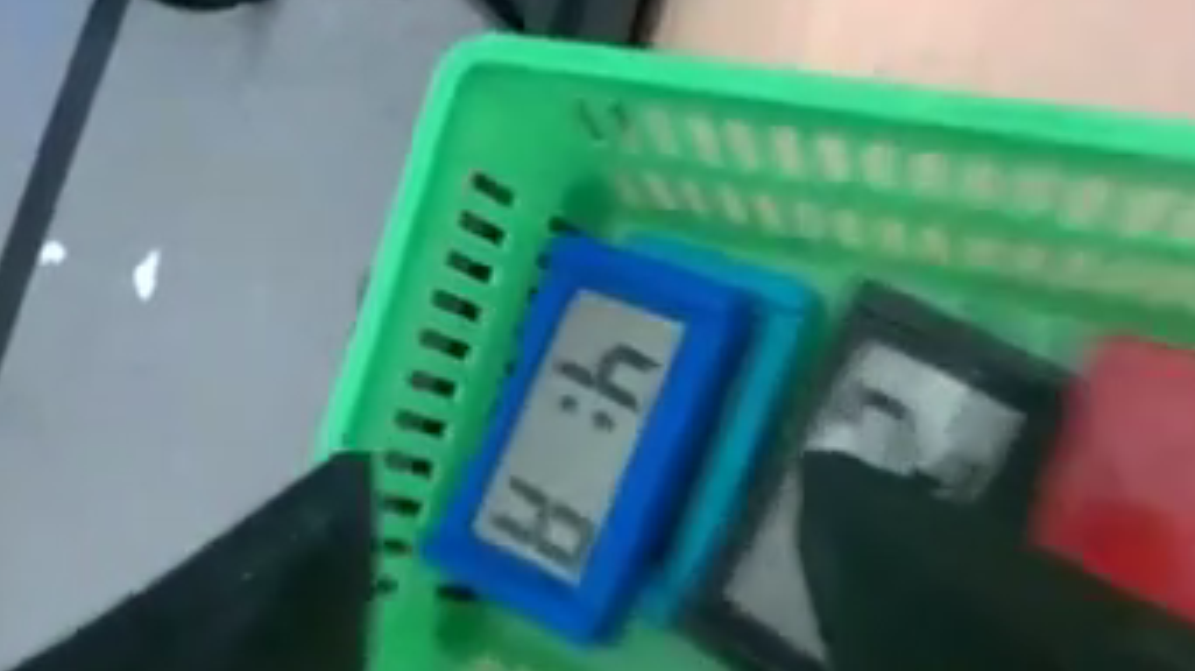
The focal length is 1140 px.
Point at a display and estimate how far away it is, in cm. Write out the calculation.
Pixel: (557, 511)
Endpoints: (517, 610), (664, 263)
Size in the image = sqrt((664 - 517)**2 + (610 - 263)**2) = 377 px
True size ~ 6.1 cm
Depth = focal length * true size / size in the image = 1140 * 6.1 / 377 = 18.4 cm
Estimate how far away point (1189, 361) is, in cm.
15.4
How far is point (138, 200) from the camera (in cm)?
139.2
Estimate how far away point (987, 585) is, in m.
0.076
